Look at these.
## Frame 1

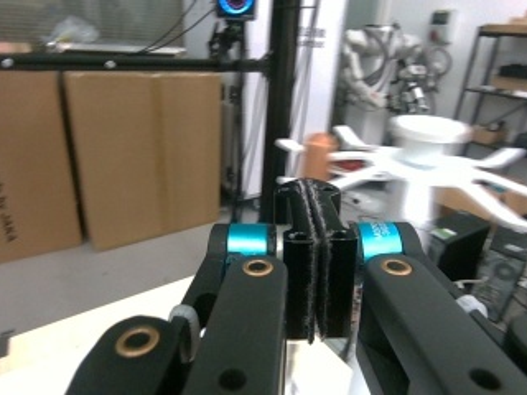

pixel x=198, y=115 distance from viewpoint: 1.95m
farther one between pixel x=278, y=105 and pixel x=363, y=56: pixel x=363, y=56
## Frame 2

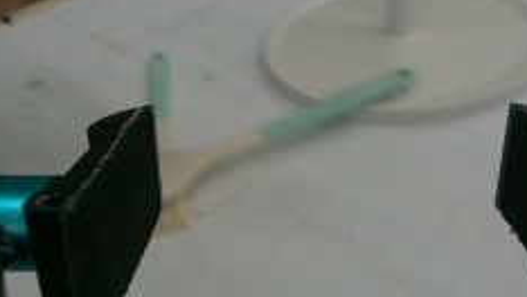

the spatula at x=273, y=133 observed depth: 0.28m
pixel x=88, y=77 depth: 0.41m
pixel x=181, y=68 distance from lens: 0.39m
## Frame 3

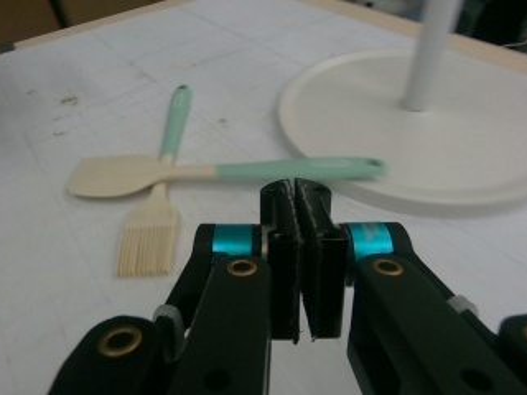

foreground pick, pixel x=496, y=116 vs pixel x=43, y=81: pixel x=496, y=116
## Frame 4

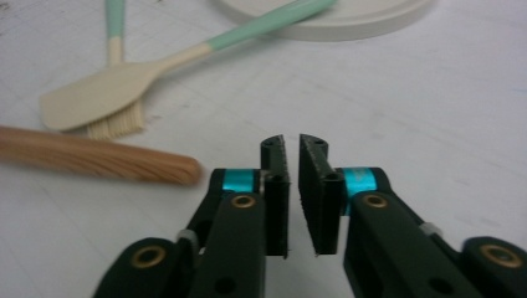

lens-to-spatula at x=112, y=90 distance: 0.16m
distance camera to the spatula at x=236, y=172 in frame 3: 0.24m
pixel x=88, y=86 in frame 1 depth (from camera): 1.60m
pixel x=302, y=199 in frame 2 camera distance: 0.26m
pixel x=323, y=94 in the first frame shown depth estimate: 2.43m
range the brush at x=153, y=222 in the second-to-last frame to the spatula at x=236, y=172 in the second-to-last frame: 0.06m
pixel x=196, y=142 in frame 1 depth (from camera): 2.00m
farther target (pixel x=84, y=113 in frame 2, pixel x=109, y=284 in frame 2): pixel x=84, y=113 in frame 2
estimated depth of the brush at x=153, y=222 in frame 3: 0.21m
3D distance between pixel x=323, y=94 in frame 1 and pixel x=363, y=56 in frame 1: 0.61m
